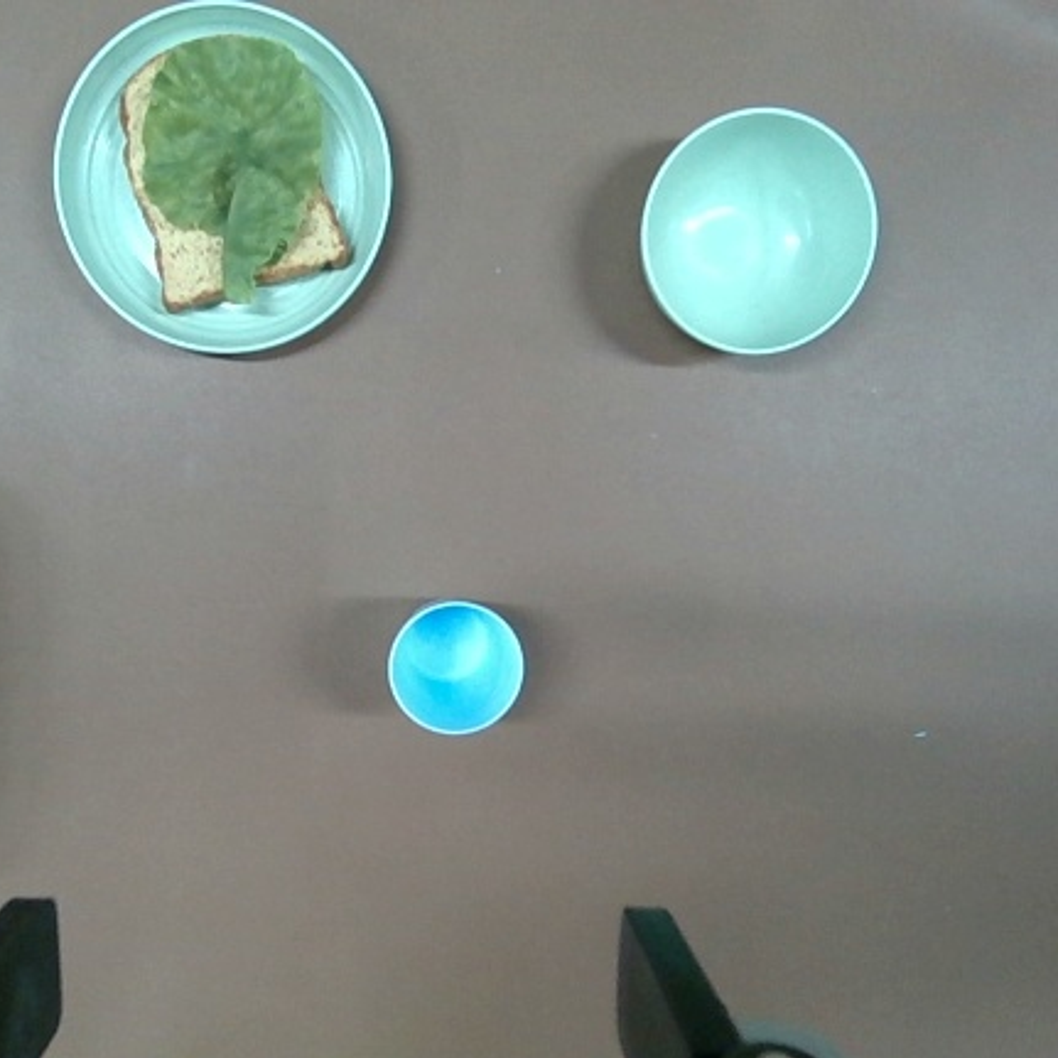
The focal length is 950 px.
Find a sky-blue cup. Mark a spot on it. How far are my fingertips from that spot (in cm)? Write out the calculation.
Where the fingertips would meet: at (340, 959), depth ≈ 16.4 cm
Sky-blue cup: at (455, 661), depth ≈ 61.5 cm
Forward = object depth - fingertip depth = 61.5 - 16.4 = 45.1 cm
Right of the fingertips ≈ 4.6 cm
Down from the fingertips ≈ -2.2 cm
Distance = √(forward² + right² + down²) = √(45.1² + 4.6² + (-2.2)²) = 45.4 cm
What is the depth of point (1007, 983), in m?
0.67
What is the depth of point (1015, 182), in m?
0.59
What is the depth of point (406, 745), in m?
0.64
